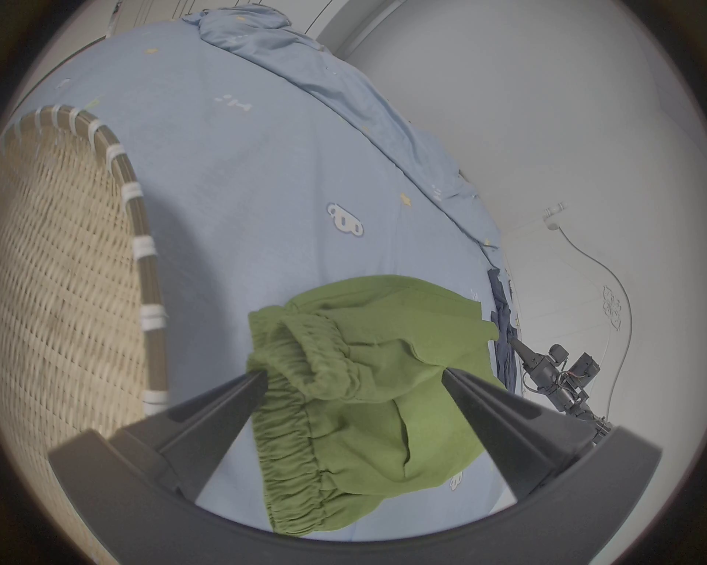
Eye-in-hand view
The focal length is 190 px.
1. how far the spot at pixel (335, 148) from the spot at pixel (189, 272)
Measure in inches.
10.5 inches
2. how far the spot at pixel (464, 193) from the spot at pixel (193, 370)
Measure in inches.
29.1 inches
3. how far the spot at pixel (266, 188) from the spot at pixel (337, 177)
Measure in inches.
4.3 inches
4. In this picture, how far from the camera is the spot at pixel (337, 177) (inches)?
9.3 inches
5. Which one is deeper in the image, the spot at pixel (189, 272) or the spot at pixel (464, 193)?
The spot at pixel (464, 193)
6. Which one's nearer, the spot at pixel (266, 188) or the spot at pixel (193, 370)?
The spot at pixel (193, 370)
7. What's the depth to the spot at pixel (455, 245) (inches)?
18.2 inches
